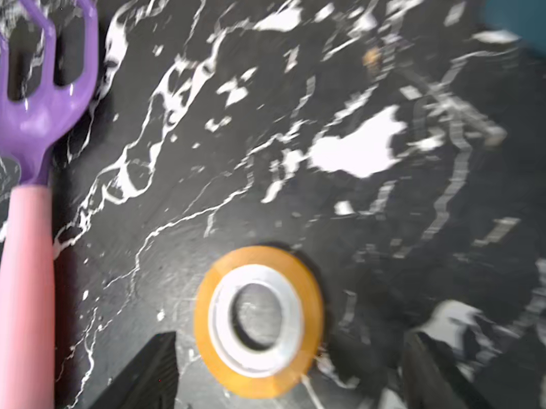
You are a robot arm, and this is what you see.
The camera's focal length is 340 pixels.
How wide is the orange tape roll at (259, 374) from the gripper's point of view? about 2.1 inches
